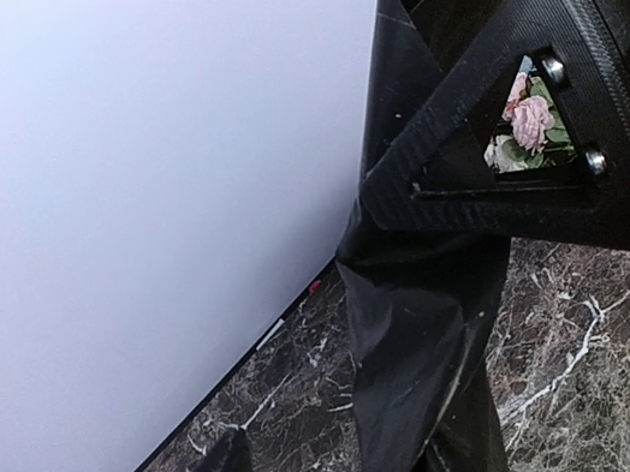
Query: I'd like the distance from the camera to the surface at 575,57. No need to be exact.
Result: 6 centimetres
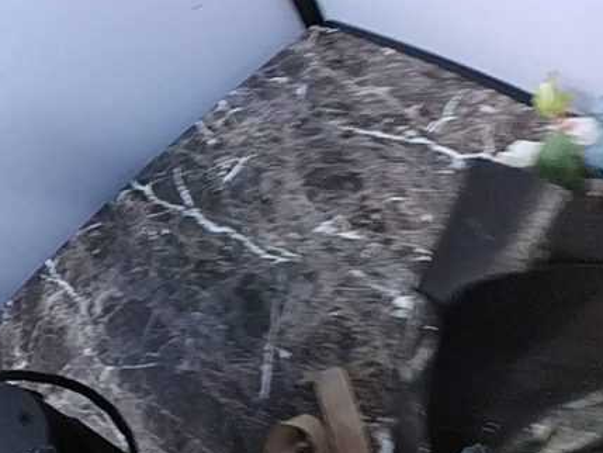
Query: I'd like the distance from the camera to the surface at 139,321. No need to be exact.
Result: 47 centimetres
